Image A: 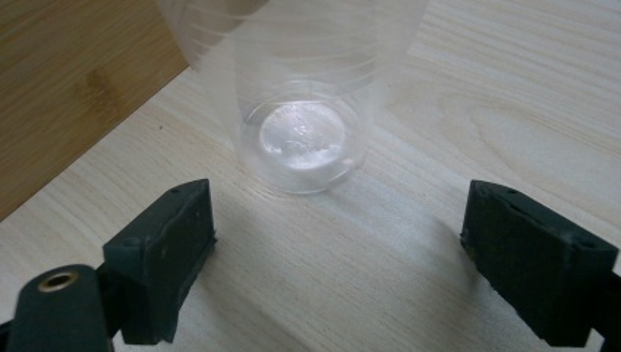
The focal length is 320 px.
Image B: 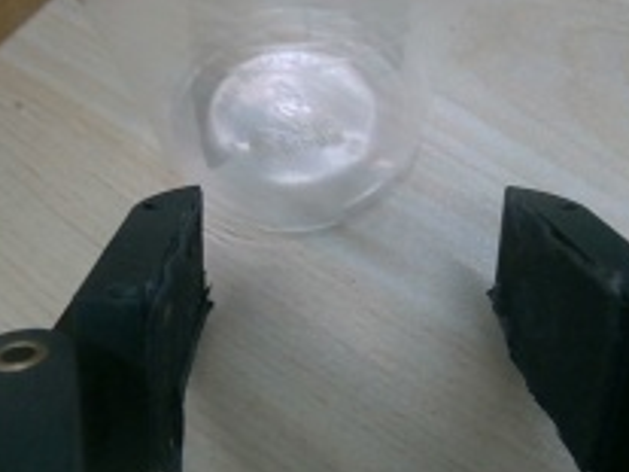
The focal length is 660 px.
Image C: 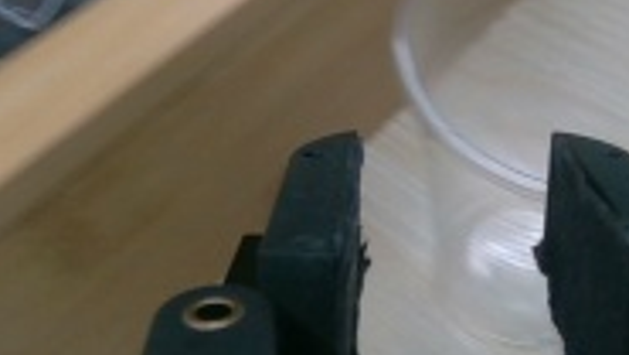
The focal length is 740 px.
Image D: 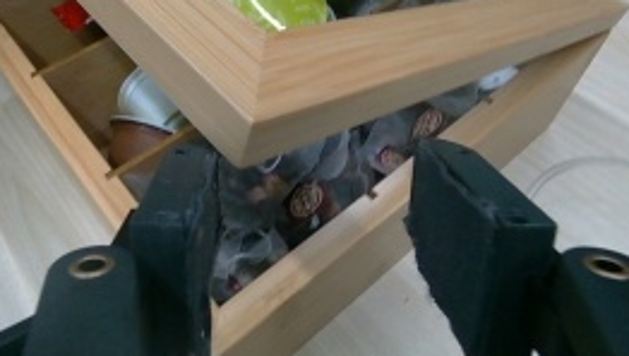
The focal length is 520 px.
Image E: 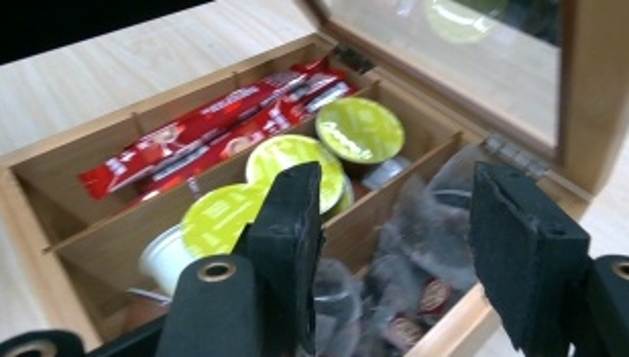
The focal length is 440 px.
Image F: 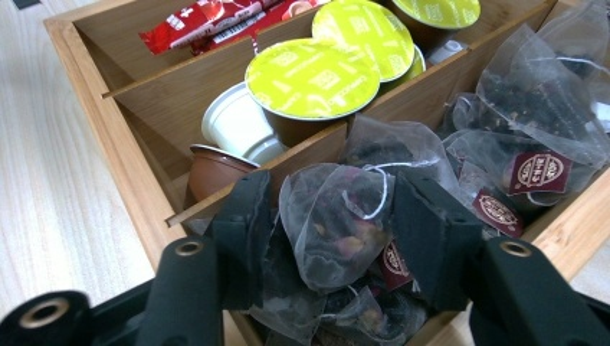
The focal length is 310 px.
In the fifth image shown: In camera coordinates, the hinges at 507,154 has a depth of 0.24 metres.
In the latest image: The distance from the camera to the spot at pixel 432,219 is 0.07 metres.
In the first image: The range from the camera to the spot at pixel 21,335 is 0.04 metres.
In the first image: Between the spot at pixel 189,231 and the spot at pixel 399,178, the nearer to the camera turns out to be the spot at pixel 189,231.
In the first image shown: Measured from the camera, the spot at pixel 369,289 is 0.10 metres away.
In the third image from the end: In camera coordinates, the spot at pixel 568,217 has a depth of 0.28 metres.
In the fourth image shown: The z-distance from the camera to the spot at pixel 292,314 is 0.19 metres.
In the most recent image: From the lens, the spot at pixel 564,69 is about 0.12 metres away.
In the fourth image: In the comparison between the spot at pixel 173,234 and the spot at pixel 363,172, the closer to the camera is the spot at pixel 173,234.
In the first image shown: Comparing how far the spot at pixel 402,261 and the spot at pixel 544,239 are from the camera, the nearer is the spot at pixel 544,239.
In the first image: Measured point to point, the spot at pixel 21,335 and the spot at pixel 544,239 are 0.09 metres apart.
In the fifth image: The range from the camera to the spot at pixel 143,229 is 0.23 metres.
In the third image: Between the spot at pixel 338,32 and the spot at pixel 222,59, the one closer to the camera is the spot at pixel 222,59.
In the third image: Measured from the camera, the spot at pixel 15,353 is 0.17 metres away.
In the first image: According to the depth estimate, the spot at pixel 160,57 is 0.13 metres from the camera.
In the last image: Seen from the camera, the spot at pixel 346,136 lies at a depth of 0.12 metres.
